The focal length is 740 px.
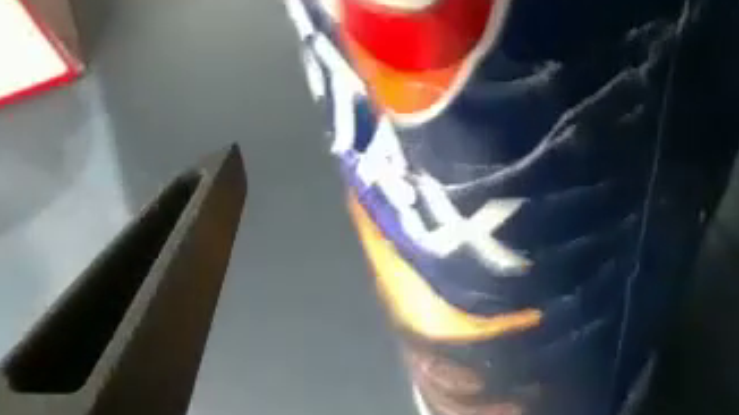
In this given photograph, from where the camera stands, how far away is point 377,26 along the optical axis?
77 millimetres

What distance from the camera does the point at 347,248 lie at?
0.807 feet

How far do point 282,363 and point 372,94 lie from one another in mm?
157

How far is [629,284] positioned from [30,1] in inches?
9.89

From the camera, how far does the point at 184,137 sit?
28.5 centimetres

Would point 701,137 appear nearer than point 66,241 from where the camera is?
Yes

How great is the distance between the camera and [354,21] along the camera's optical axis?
0.078 meters

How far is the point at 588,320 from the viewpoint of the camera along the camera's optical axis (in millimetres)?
118

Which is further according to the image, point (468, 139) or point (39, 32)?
point (39, 32)

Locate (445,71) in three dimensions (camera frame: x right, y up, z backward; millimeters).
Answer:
(8, 14, -77)

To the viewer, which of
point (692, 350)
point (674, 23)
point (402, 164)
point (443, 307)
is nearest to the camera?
point (674, 23)

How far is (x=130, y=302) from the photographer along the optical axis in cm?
9.8

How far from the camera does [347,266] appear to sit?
242 mm

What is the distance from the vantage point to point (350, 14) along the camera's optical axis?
0.078m

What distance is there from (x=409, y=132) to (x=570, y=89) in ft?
0.066

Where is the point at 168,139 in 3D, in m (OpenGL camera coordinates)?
(-0.072, 0.025, -0.286)

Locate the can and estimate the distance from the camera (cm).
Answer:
(531,128), 8.2 cm

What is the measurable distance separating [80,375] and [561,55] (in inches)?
2.54
